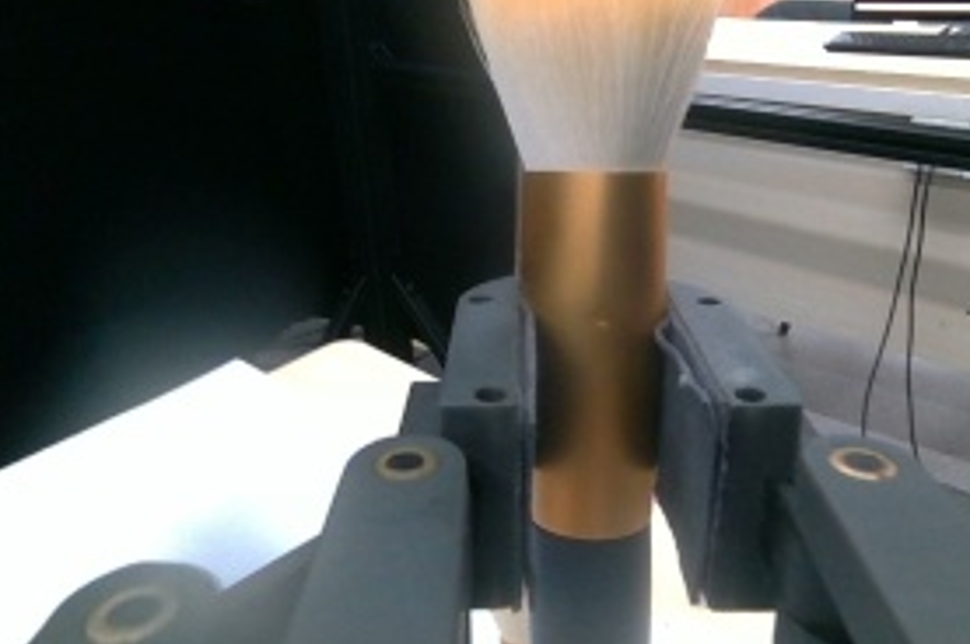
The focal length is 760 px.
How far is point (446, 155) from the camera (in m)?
1.38
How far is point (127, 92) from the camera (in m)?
1.24
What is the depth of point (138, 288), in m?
1.32
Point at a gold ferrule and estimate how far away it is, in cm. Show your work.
Pixel: (590, 260)
Edges: (591, 173), (591, 537)
Apparent size = 537 − 173 = 364 px
True size ≈ 4.4 cm
Depth = focal length × true size / apparent size = 760 × 4.4 / 364 = 9.2 cm
